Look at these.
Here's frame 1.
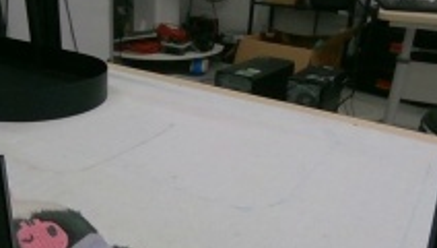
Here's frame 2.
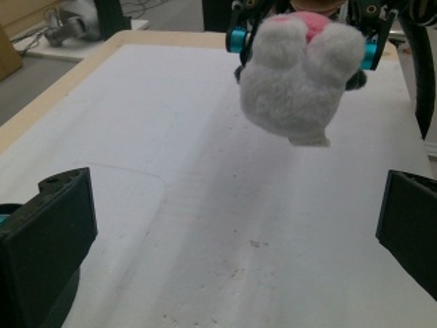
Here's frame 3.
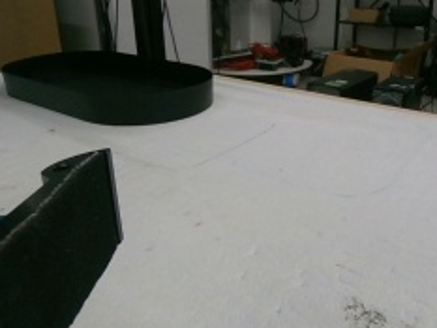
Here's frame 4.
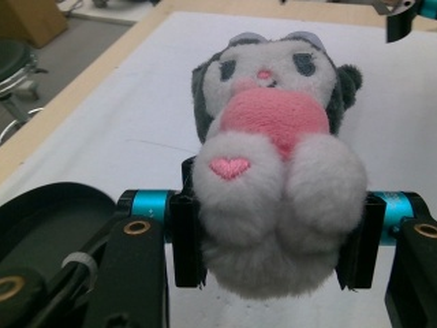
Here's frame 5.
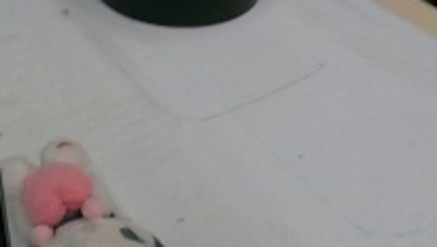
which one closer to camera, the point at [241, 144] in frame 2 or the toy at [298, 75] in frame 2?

the toy at [298, 75] in frame 2

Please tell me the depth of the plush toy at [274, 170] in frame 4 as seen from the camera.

about 2.7 inches

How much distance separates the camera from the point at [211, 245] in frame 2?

about 10.6 inches

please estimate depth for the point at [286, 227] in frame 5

about 9.8 inches

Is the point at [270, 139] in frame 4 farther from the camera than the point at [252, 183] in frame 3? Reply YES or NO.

NO

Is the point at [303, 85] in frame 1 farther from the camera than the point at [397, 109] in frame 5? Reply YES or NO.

YES

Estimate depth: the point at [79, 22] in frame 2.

about 80.2 inches

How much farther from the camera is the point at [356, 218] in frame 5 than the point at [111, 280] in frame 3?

2.1 inches

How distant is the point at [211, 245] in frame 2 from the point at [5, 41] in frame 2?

about 92.8 inches

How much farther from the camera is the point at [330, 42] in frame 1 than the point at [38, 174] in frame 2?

90.8 inches

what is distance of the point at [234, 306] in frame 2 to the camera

about 9.1 inches

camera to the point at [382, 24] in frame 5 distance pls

about 16.3 inches

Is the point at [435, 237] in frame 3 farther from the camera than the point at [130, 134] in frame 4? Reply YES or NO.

NO

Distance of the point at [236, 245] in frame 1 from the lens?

about 9.6 inches

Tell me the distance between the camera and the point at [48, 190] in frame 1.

about 11.0 inches

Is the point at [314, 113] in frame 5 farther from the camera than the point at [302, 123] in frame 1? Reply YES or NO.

NO

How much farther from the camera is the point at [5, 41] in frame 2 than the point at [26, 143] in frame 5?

65.0 inches

